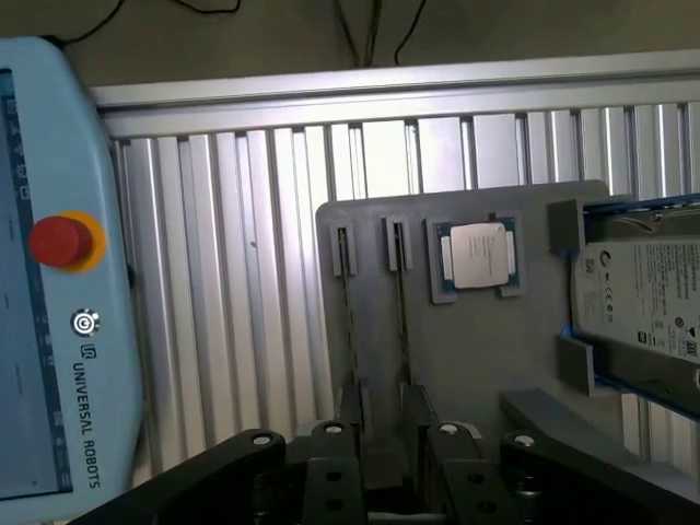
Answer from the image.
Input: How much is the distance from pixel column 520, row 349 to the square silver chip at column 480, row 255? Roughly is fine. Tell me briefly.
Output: The distance is about 3 in.
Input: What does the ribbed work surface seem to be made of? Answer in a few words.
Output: Silvery metal, probably aluminium
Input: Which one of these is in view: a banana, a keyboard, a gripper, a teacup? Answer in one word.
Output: Gripper
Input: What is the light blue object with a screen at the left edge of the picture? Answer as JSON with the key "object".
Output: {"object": "robot control pendant"}
